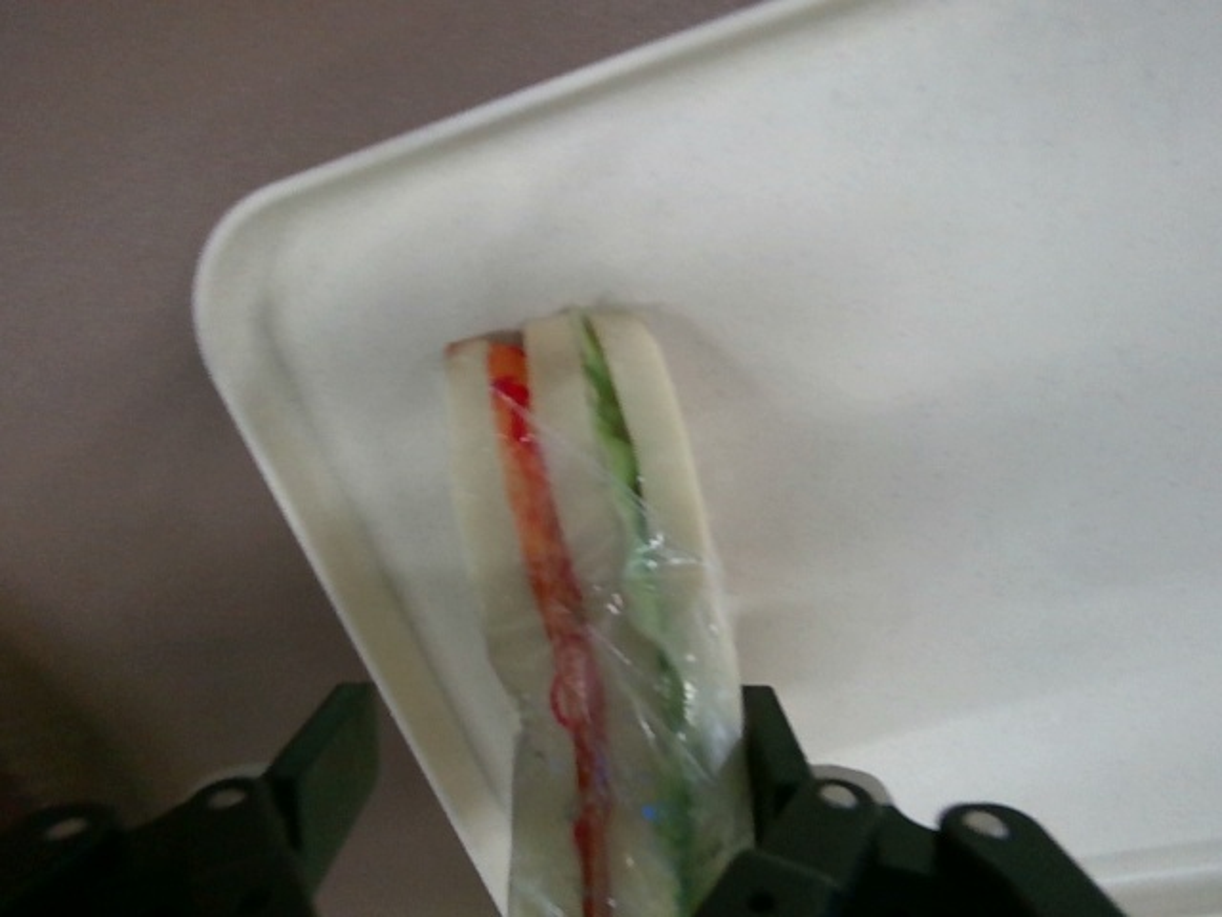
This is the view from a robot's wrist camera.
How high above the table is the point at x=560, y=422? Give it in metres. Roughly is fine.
Roughly 0.03 m
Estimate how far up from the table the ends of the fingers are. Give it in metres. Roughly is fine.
Roughly 0.05 m
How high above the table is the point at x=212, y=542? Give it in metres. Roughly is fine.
Roughly 0.00 m
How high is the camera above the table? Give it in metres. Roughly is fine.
Roughly 0.17 m
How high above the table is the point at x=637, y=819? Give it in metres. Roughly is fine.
Roughly 0.08 m
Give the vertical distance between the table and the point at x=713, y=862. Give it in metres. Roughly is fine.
Roughly 0.08 m
